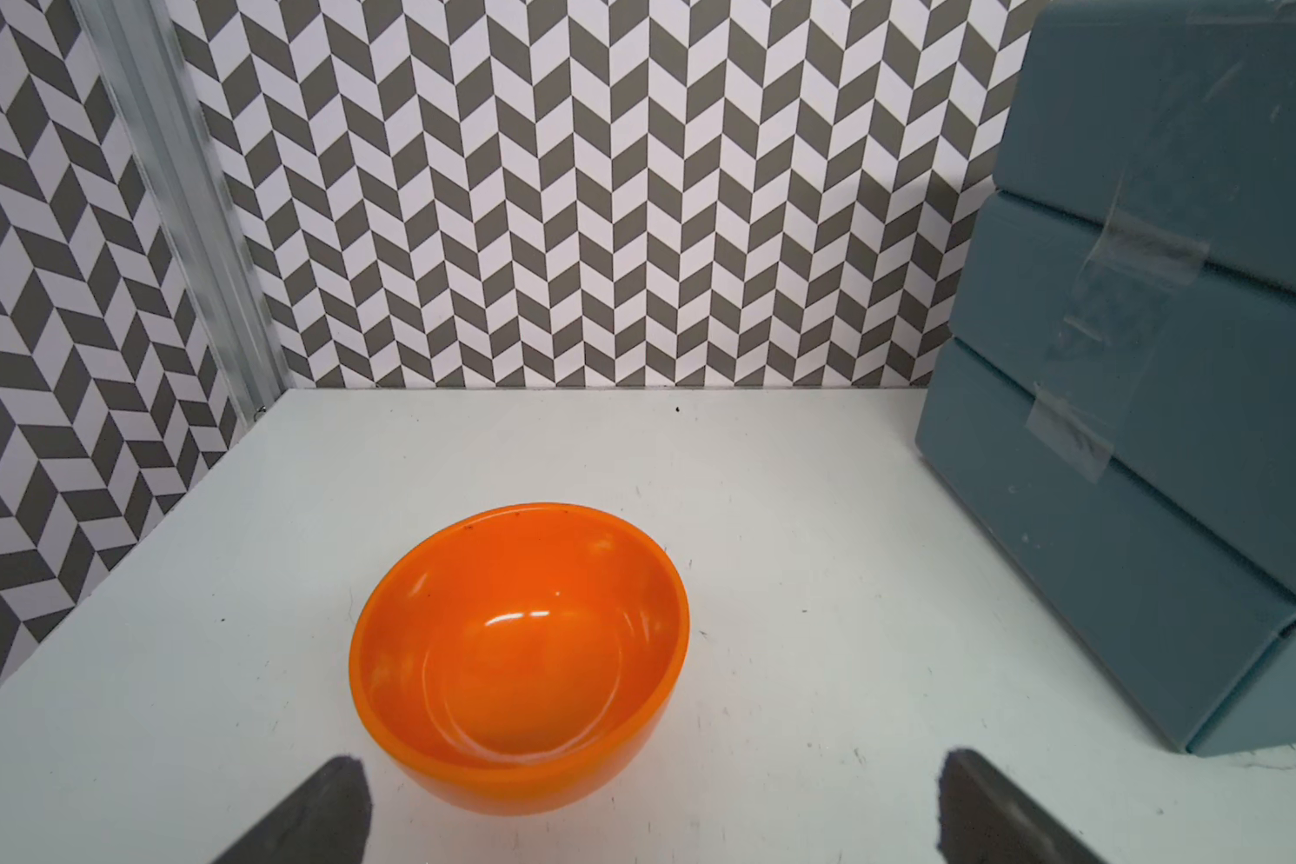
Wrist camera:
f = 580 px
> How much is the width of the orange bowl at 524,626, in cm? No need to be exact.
approx. 12 cm
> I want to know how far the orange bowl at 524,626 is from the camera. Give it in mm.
approx. 265 mm
